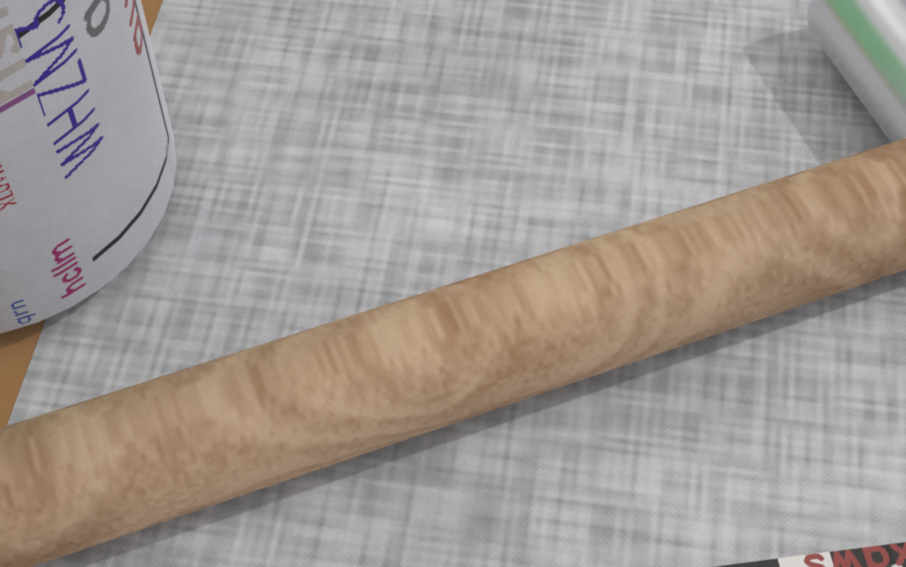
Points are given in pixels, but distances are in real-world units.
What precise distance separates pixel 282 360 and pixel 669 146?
10.7 cm

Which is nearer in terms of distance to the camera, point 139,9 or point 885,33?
point 139,9

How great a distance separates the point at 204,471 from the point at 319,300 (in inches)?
2.18

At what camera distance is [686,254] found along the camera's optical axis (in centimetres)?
28.5

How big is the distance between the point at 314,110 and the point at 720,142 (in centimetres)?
8.9

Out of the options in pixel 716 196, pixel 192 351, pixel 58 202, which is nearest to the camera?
pixel 58 202

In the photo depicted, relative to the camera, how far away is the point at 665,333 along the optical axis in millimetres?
286

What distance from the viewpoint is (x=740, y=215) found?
0.29 metres

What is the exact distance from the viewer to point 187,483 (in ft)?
0.87

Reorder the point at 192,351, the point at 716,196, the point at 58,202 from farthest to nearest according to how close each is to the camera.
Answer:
the point at 716,196 → the point at 192,351 → the point at 58,202

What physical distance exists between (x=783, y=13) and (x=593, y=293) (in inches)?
4.39

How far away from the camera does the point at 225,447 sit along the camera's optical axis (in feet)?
0.87

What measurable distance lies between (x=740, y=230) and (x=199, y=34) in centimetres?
13.9

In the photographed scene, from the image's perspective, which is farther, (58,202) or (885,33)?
(885,33)

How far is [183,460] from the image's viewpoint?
26.5 cm

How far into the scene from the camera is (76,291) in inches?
11.85

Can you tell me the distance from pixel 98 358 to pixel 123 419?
4.1cm

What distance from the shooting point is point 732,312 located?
11.39 inches

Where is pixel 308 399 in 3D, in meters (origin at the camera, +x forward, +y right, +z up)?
(0.269, -0.025, -0.020)

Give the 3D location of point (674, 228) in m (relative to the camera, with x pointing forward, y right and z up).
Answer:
(0.289, 0.042, 0.010)

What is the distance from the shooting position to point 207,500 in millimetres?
272

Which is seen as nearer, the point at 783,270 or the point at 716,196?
the point at 783,270

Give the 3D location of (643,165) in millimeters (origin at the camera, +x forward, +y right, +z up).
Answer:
(330, 41, 25)
